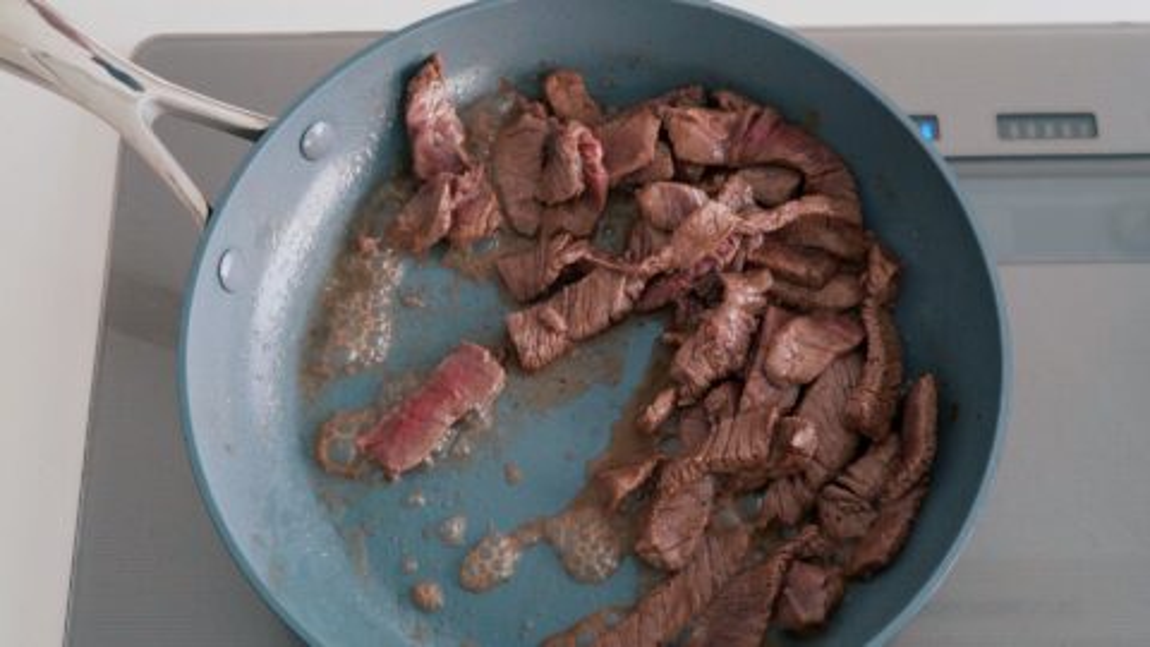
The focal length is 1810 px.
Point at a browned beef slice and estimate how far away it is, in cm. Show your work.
Location: (878, 375)
Edge pixels: (870, 437), (882, 307)
Size in pixels = sqrt((882 - 870)^2 + (437 - 307)^2) = 131 px
Physical size: about 4.7 cm
Distance = focal length * physical size / size in pixels = 1810 * 4.7 / 131 = 64.9 cm
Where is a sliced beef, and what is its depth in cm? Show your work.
Location: (434, 408)
Edge pixels: (377, 461), (494, 358)
Size in pixels = sqrt((494 - 377)^2 + (461 - 358)^2) = 156 px
Physical size: about 5.6 cm
Distance = focal length * physical size / size in pixels = 1810 * 5.6 / 156 = 65.0 cm
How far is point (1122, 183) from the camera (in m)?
0.705
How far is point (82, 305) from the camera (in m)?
0.693
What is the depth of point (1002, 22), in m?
0.725
